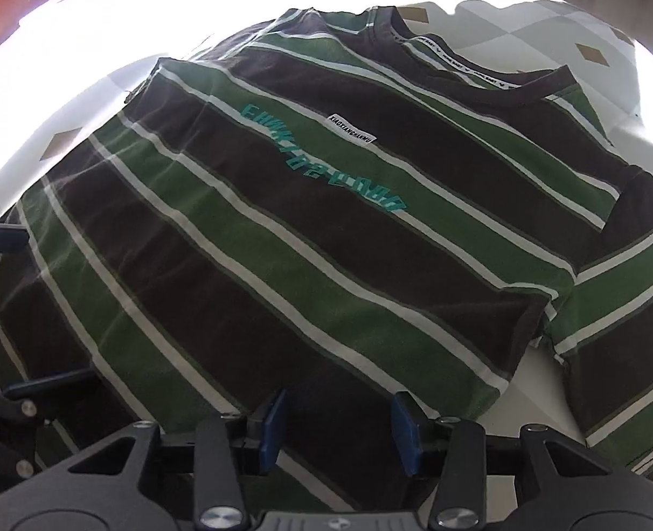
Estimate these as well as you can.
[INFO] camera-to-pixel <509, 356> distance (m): 0.165
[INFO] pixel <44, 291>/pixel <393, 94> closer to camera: pixel <44, 291>
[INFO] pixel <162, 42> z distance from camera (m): 0.455
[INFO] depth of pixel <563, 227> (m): 0.208
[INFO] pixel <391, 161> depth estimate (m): 0.240
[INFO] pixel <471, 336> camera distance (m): 0.172
